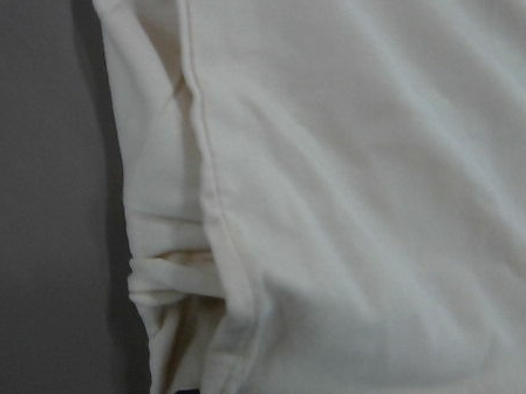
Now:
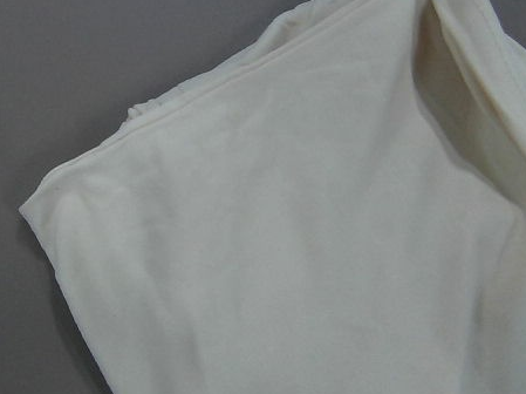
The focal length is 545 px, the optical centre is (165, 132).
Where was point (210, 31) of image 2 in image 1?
out of view
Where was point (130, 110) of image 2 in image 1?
out of view
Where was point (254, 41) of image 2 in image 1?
out of view
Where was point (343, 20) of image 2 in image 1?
out of view
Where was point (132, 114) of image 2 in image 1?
out of view
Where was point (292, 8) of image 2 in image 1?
out of view
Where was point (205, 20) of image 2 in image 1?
out of view
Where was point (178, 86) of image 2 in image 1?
out of view
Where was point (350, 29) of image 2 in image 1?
out of view
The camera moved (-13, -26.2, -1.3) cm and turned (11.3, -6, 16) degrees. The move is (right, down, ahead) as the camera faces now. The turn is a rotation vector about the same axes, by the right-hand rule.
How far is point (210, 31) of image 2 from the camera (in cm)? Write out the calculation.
Match in image 1: out of view, so can't triangulate
Depth by eye ~ 27.2 cm
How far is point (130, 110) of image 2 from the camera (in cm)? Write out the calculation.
Match in image 1: out of view, so can't triangulate
Depth by eye ~ 25.7 cm
